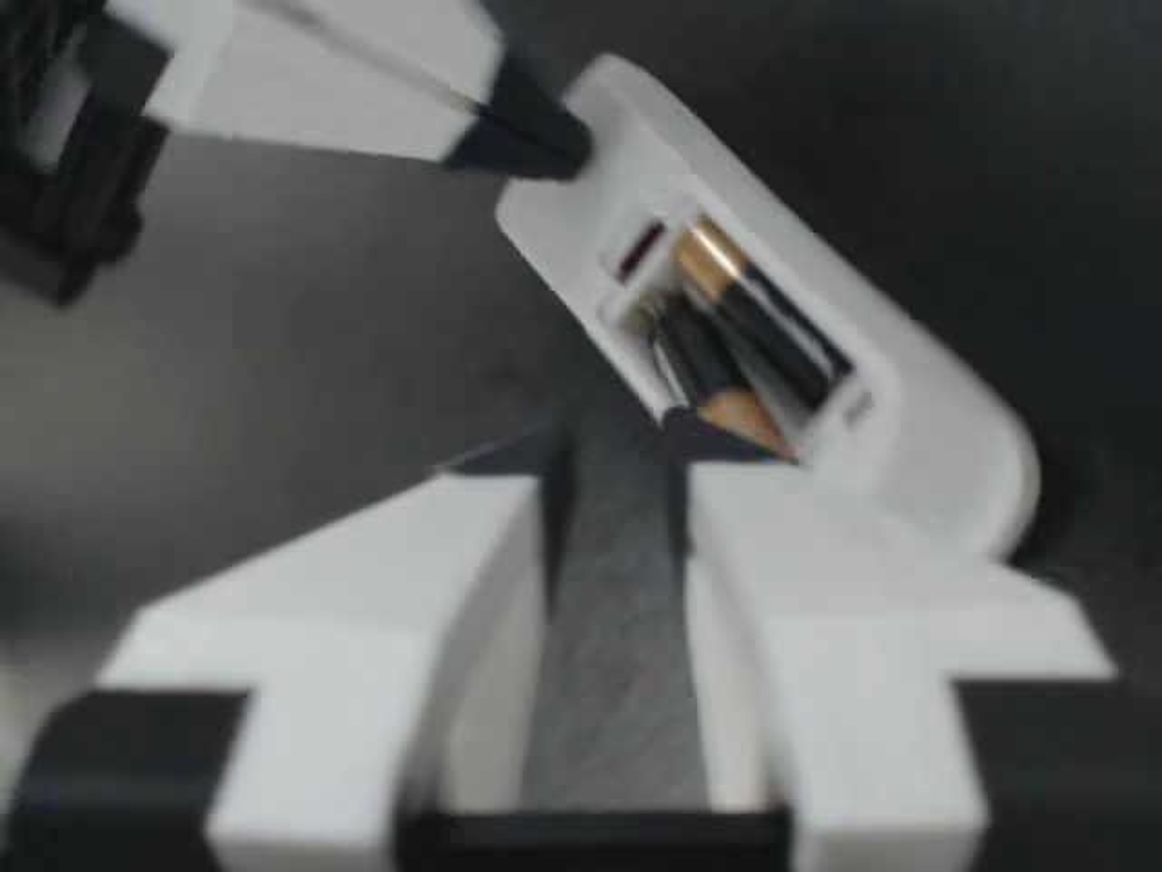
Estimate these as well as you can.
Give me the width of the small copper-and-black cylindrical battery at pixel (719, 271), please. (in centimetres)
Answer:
1.2 centimetres
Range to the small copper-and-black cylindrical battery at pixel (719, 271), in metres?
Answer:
0.224 metres
